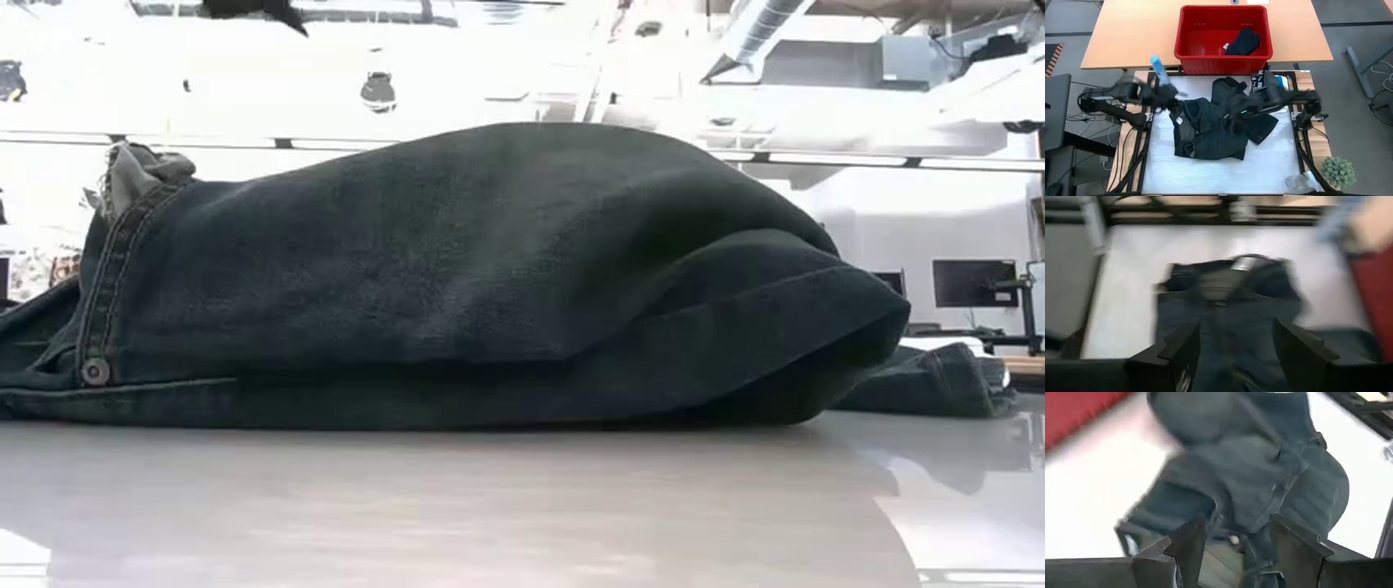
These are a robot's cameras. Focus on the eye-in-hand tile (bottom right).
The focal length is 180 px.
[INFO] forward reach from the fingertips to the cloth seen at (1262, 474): 0.23 m
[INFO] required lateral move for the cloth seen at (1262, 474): right
